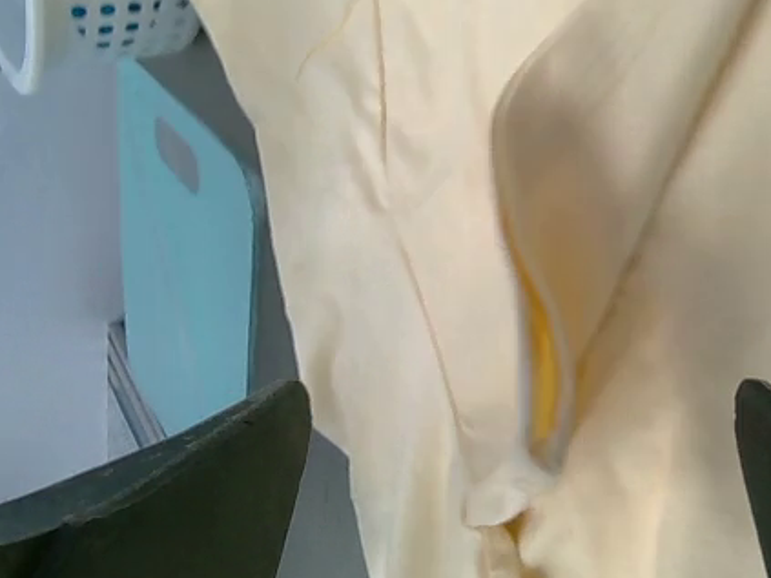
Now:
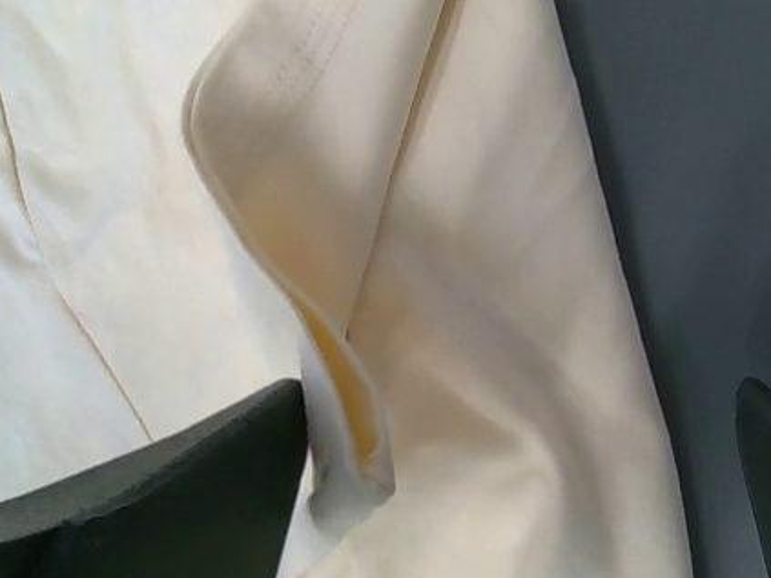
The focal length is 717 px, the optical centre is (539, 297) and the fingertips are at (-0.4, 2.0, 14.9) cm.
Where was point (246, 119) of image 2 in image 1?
[552, 114]
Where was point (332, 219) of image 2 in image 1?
[605, 211]
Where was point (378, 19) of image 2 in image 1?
[677, 32]
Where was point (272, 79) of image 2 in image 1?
[577, 79]
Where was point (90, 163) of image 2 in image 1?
[433, 134]
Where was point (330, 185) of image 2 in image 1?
[613, 176]
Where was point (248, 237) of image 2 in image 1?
[512, 231]
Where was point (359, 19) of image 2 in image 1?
[661, 30]
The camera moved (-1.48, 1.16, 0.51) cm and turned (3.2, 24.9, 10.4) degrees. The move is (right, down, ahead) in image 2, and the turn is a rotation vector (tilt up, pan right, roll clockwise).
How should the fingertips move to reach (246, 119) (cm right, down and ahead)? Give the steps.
Same point in image 1: (552, 114)
Lens distortion: small
With the camera's turn undone = (552, 114) rotated by (-3.2, -24.9, -10.4) degrees = (191, 171)
Parallax in x = 191 - 246 = -55 px
Pixels from centre = 191 - 539 = -348 px
Depth = (focal length × move right - pixels from centre × move ahead) / parallax = (717 × (-1.48) - (-348) × 0.51) / (-55) = (-1061.16 - (-177.48)) / (-55) = -883.68 / (-55) = 16.1 cm
Right of the camera = (x - centre x) × depth / focal length = (246 - 539) × 16.1 / 717 = -6.6 cm
Down from the camera = (y - centre y) × depth / focal length = (119 - 297) × 16.1 / 717 = -4.0 cm
Offset = (right, down, depth) - fingertips = (-6.6, -4.0, 16.1) - (-0.4, 2.0, 14.9) = (-6.2, -6.0, 1.2) cm
Is that point where the fingertips would close? no
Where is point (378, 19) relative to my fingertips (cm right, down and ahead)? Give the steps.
Same point in image 1: (677, 32)
Lens distortion: small
With the camera's turn undone = (677, 32) rotated by (-3.2, -24.9, -10.4) degrees = (314, 79)
Parallax in x = 314 - 378 = -64 px
Pixels from centre = 314 - 539 = -225 px
Depth = (focal length × move right - pixels from centre × move ahead) / parallax = (717 × (-1.48) - (-225) × 0.51) / (-64) = (-1061.16 - (-114.75)) / (-64) = -946.41 / (-64) = 14.8 cm
Right of the camera = (x - centre x) × depth / focal length = (378 - 539) × 14.8 / 717 = -3.3 cm
Down from the camera = (y - centre y) × depth / focal length = (19 - 297) × 14.8 / 717 = -5.7 cm
Offset = (right, down, depth) - fingertips = (-3.3, -5.7, 14.8) - (-0.4, 2.0, 14.9) = (-2.9, -7.7, -0.1) cm
Is that point where the fingertips would close? no
